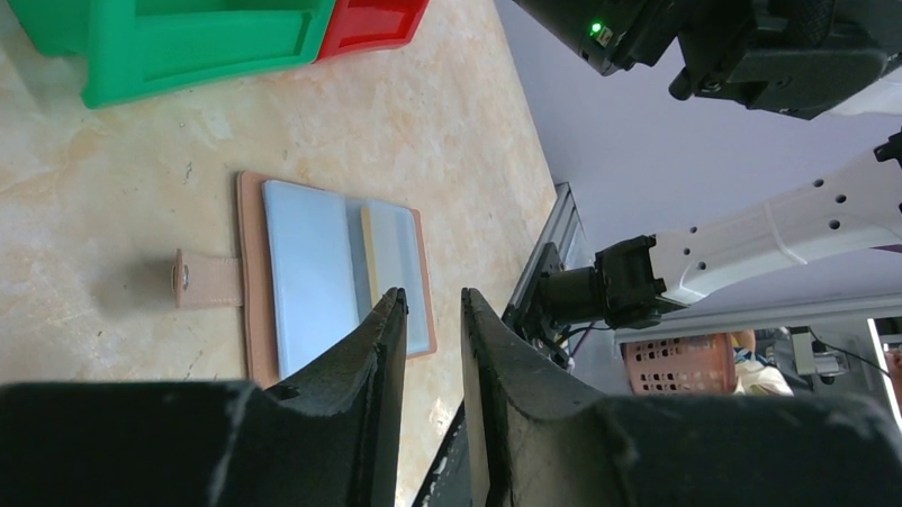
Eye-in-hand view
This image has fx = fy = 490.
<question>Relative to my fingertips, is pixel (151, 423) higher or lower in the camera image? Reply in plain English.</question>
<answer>In the camera image, pixel (151, 423) appears lower than the fingertips.</answer>
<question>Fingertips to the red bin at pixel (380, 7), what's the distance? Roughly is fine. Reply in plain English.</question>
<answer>Something like 9 inches.</answer>
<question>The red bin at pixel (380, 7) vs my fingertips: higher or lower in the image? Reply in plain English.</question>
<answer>The red bin at pixel (380, 7) is higher in the image.</answer>
